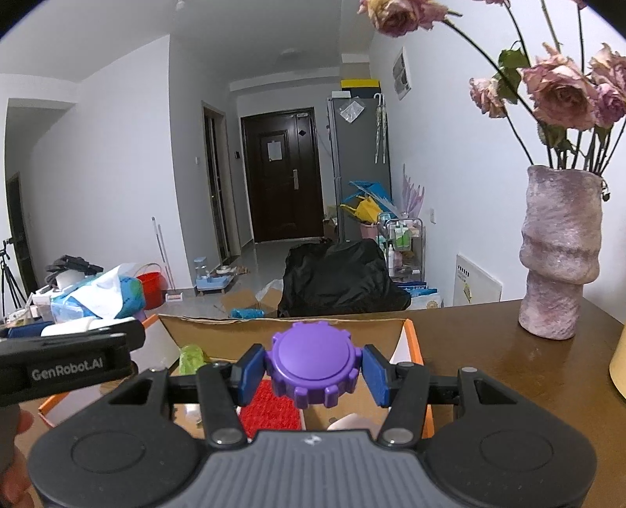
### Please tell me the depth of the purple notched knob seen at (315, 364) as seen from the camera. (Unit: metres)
approximately 0.132 m

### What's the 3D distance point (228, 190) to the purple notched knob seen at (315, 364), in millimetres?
approximately 4016 mm

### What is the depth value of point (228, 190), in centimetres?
approximately 374.9 cm

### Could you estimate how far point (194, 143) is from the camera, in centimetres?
approximately 268.3 cm

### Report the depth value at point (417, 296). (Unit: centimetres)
approximately 157.0 cm

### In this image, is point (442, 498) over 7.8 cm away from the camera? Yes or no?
no

